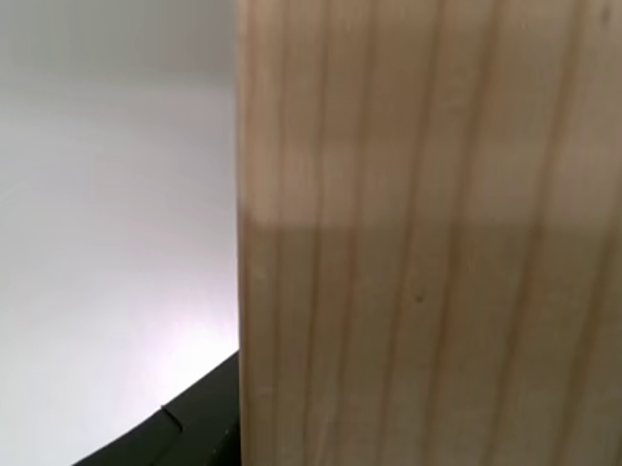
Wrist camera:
What margin of depth does the point at (196, 166) have over the point at (608, 451)? Use inches.
Answer: 3.5
At what distance from the camera does the point at (449, 426) appear? Use inches.
Answer: 2.6
Is the separation between the point at (203, 296) and the camera under 5 inches? Return a boolean.
Answer: false
If I'm looking through this camera, how far away is the point at (194, 172)? Use inches.
Answer: 6.0
What's the depth to the point at (36, 463)? Use inches.
Answer: 7.3
Estimate how far from the lens the point at (119, 305) is. Use inches.
Answer: 6.6
